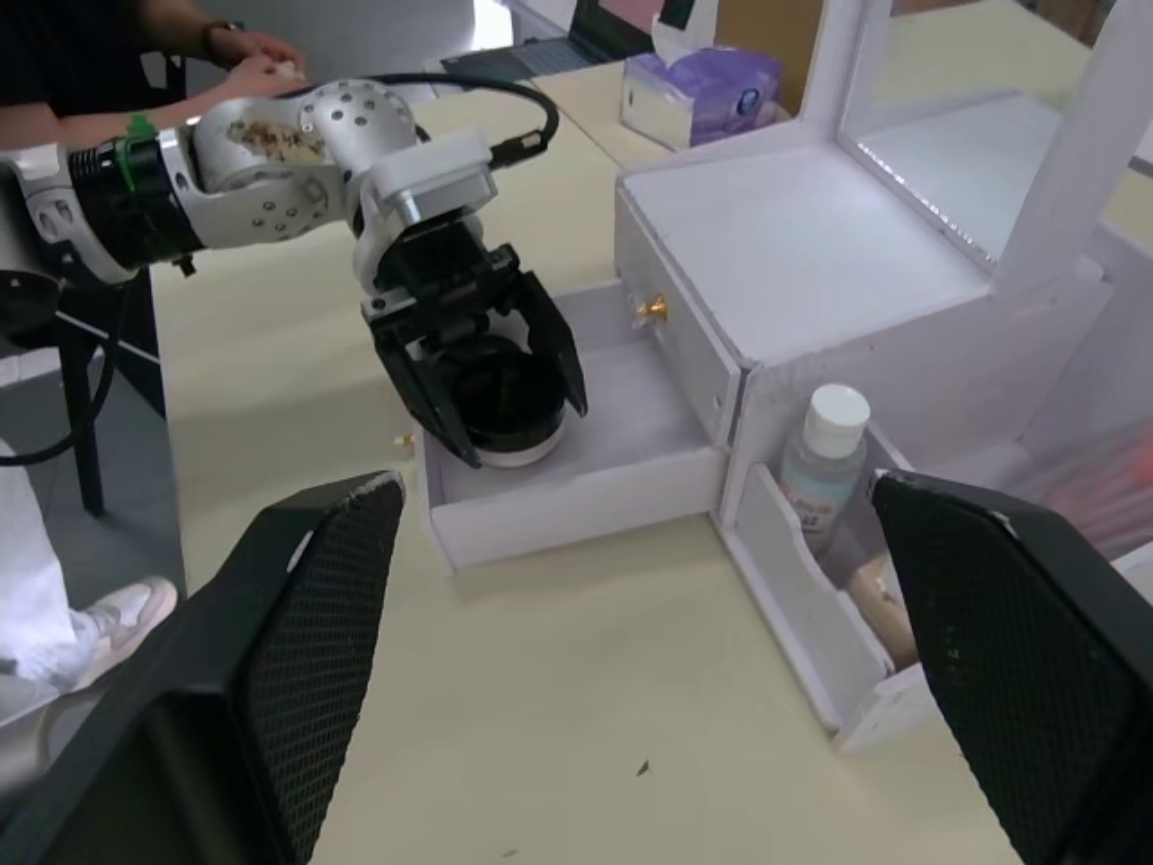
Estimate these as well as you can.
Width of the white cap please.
0.020 m
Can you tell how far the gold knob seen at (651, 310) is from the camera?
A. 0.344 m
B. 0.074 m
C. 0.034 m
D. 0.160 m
A.
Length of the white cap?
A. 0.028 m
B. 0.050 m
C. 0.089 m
A.
